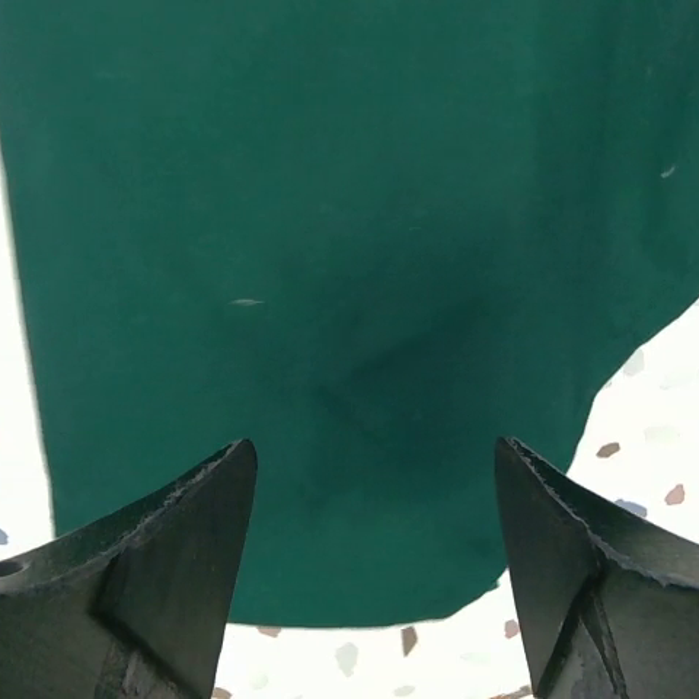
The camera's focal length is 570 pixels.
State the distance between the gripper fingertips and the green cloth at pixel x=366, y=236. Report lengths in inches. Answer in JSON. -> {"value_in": 3}
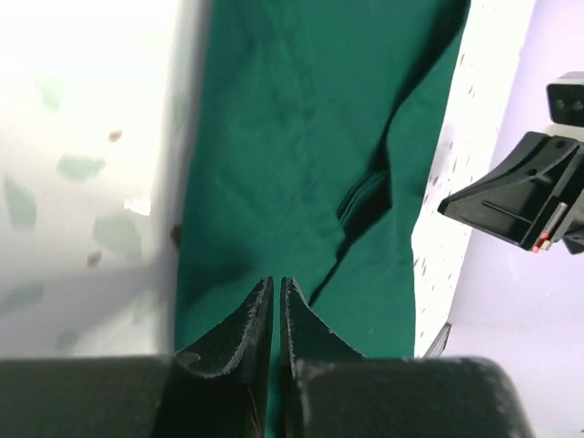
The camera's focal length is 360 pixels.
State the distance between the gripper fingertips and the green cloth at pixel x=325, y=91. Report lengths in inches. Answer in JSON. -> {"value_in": 4}
